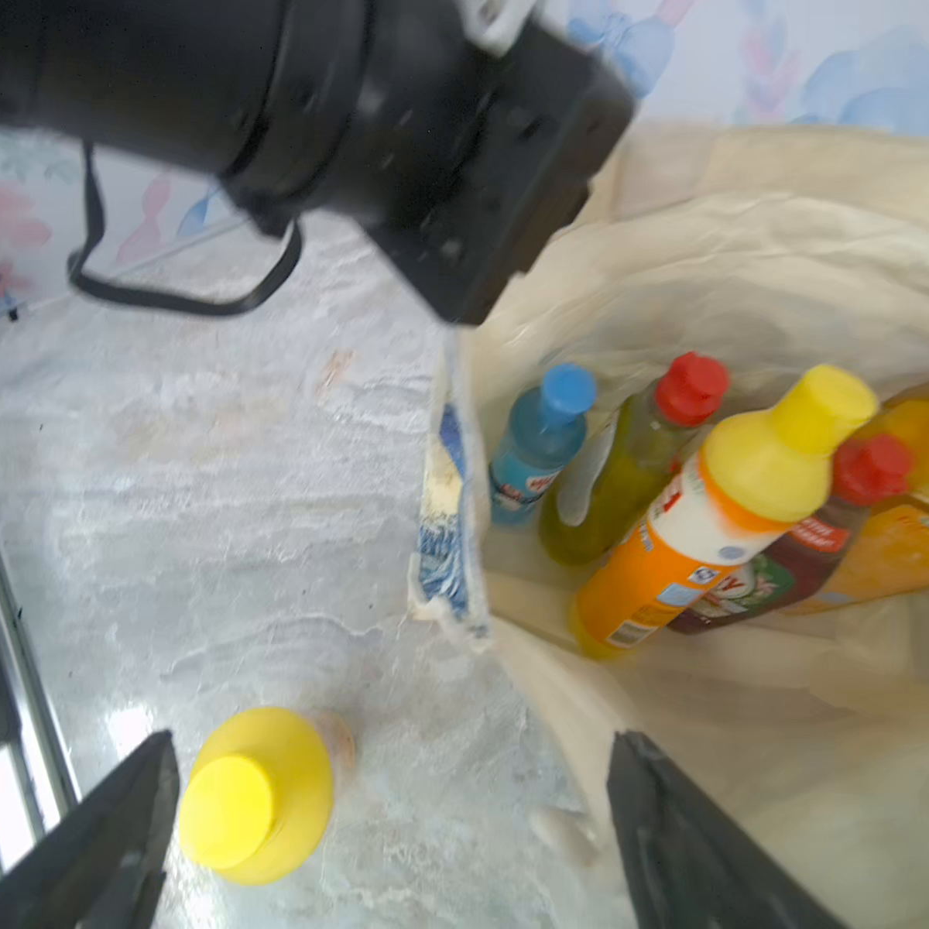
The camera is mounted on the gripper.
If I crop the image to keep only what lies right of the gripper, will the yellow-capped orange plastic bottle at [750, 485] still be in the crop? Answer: yes
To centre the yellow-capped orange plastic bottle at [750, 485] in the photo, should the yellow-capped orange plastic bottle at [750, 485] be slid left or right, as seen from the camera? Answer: left
